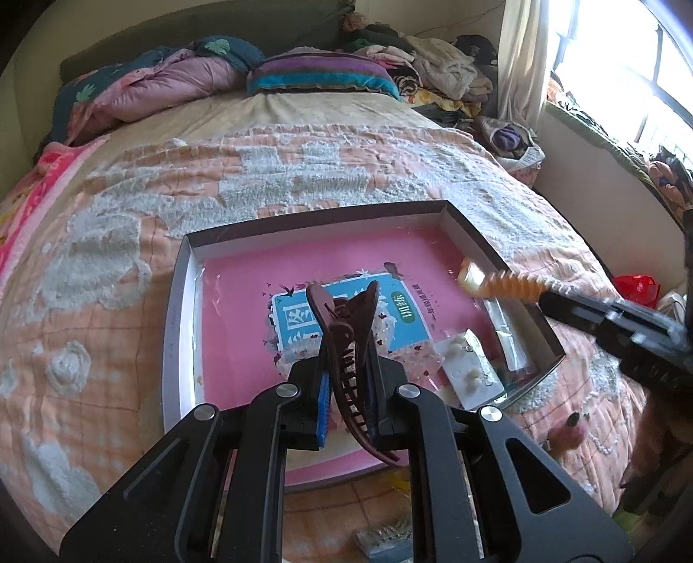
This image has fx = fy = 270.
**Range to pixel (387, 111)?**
27.8 in

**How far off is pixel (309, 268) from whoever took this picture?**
10.1 in

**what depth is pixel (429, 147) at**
20.6 in

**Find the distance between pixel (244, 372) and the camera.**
7.2 in

